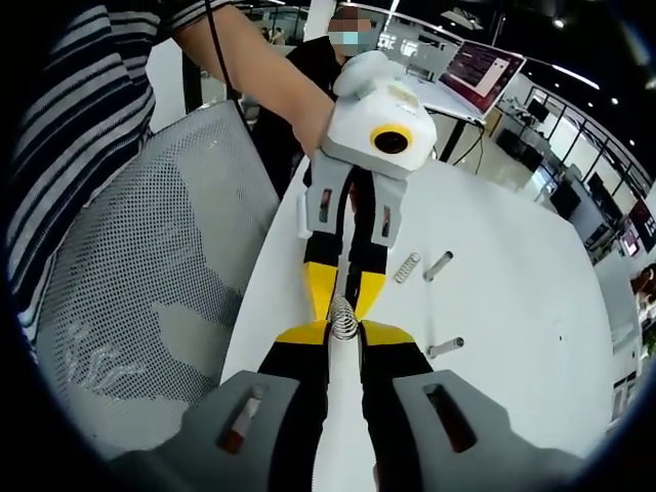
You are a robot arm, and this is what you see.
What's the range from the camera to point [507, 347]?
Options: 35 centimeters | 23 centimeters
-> 23 centimeters
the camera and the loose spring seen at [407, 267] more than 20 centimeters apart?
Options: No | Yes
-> Yes
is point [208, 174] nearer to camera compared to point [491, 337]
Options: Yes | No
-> Yes
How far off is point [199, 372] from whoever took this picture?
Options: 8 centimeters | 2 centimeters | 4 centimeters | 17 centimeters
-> 17 centimeters
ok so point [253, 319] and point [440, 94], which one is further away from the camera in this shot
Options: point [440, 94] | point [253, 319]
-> point [440, 94]
